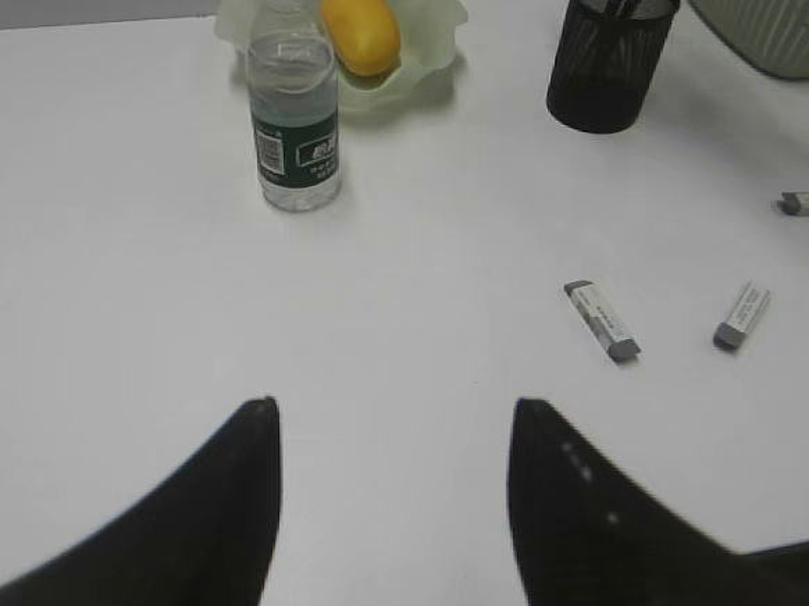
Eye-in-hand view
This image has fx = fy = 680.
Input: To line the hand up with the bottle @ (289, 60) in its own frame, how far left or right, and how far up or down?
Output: Left by 5.7 centimetres; up by 4.1 centimetres.
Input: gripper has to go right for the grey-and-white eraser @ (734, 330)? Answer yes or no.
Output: Yes.
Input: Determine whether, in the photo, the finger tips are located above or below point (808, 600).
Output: Above.
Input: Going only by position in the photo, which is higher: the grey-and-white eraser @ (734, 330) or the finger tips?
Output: The grey-and-white eraser @ (734, 330).
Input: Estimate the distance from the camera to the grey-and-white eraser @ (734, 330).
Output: 41.7 centimetres.
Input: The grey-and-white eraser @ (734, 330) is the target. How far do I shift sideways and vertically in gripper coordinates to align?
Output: Right by 21.2 centimetres; down by 11.3 centimetres.
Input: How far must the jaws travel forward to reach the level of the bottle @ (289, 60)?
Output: 32.5 centimetres.
